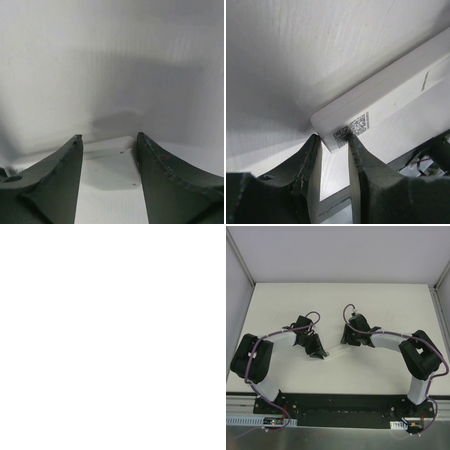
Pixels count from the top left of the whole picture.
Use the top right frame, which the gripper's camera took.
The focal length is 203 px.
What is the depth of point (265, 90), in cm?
9.8
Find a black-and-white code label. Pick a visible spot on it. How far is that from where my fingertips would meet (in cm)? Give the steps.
Where the fingertips would meet: pixel (335, 139), depth ≈ 14.9 cm
Black-and-white code label: pixel (354, 127), depth ≈ 14.1 cm
Ahead = object depth - fingertip depth = 14.1 - 14.9 = -0.8 cm
Right of the fingertips ≈ 1.3 cm
Down from the fingertips ≈ -0.9 cm
Straight-line distance = √(ahead² + right² + down²) = √((-0.8)² + 1.3² + (-0.9)²) = 1.8 cm
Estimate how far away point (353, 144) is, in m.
0.120
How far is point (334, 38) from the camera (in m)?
0.099
